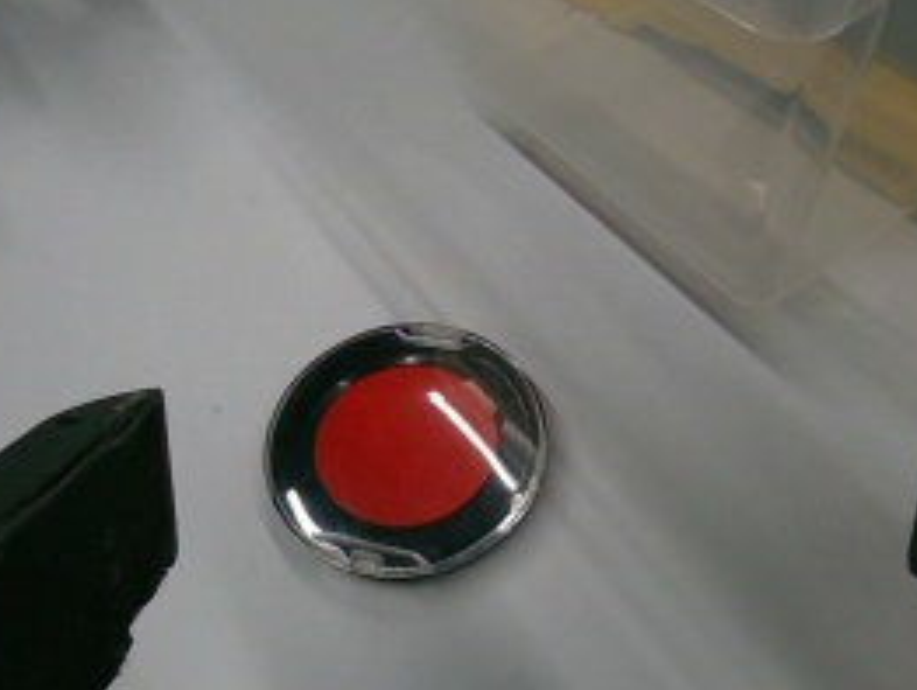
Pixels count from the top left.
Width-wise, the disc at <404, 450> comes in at 2.4in.
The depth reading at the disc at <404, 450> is 6.6in.
